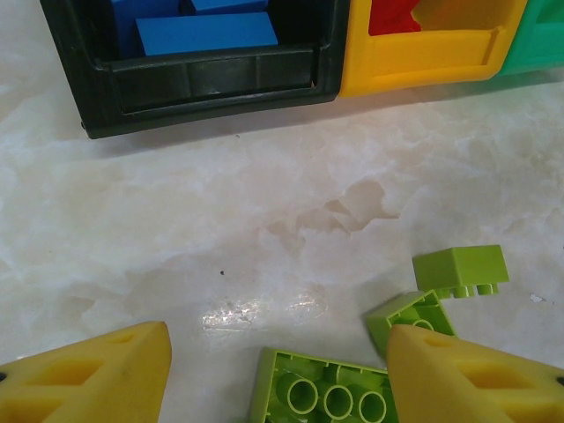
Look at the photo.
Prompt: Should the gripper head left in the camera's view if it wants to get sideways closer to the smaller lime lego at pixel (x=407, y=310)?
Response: no

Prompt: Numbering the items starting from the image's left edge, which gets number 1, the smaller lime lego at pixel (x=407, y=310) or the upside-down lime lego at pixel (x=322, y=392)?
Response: the upside-down lime lego

